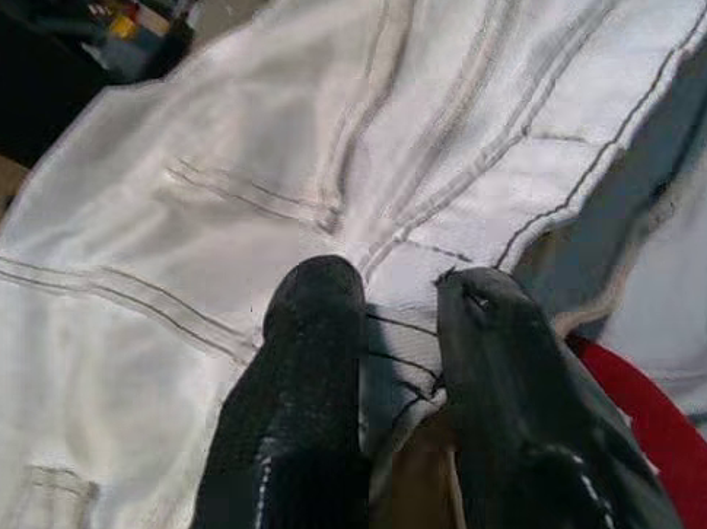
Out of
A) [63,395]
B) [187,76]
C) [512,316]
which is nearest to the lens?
[512,316]

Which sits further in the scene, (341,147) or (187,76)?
(187,76)

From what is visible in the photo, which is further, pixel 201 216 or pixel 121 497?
pixel 201 216

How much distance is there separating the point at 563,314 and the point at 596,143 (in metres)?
0.04

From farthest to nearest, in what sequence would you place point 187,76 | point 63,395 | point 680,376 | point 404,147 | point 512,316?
point 187,76
point 63,395
point 404,147
point 680,376
point 512,316

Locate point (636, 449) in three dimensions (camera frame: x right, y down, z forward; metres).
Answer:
(0.030, 0.019, 0.063)

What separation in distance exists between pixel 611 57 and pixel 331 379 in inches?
4.66

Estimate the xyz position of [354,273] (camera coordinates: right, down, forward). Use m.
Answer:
(0.000, 0.001, 0.092)

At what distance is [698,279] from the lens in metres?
0.13

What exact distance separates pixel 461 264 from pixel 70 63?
957 mm

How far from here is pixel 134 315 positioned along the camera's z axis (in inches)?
7.41

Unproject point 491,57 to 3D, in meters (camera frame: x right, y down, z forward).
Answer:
(0.042, -0.062, 0.177)

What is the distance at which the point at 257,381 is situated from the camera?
7.0 cm

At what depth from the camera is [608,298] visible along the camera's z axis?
0.13 metres

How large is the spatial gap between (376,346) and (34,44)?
0.97 meters

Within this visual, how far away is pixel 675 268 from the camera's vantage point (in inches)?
5.30

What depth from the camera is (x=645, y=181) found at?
139 millimetres

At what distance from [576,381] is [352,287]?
0.113ft

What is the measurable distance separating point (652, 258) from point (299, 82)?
0.463ft

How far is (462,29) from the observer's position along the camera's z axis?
18.5cm

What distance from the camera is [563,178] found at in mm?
128

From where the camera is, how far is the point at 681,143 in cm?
14.3
